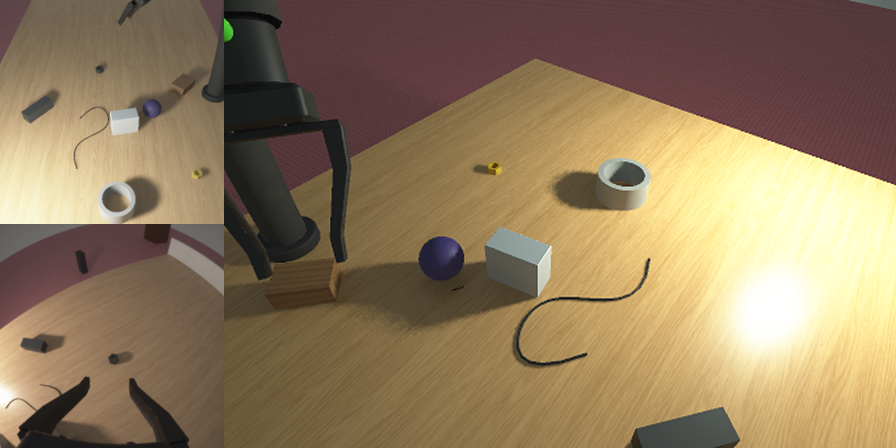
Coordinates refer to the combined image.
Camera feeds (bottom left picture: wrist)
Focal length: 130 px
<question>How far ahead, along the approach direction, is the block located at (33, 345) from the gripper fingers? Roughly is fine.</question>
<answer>27 cm</answer>
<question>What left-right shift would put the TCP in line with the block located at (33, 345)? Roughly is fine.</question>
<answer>31 cm to the left</answer>
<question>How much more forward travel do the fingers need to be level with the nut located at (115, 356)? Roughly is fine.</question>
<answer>28 cm</answer>
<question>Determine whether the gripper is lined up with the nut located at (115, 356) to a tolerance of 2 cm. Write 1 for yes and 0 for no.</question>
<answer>0</answer>
